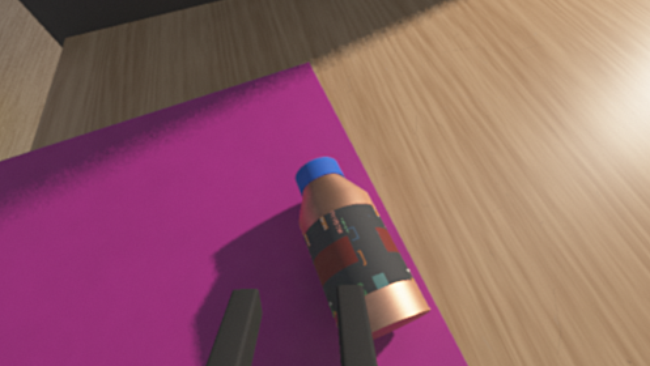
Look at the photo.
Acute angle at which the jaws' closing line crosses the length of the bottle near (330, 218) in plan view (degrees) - 71°
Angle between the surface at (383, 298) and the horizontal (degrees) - 4°
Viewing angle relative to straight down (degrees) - 32°
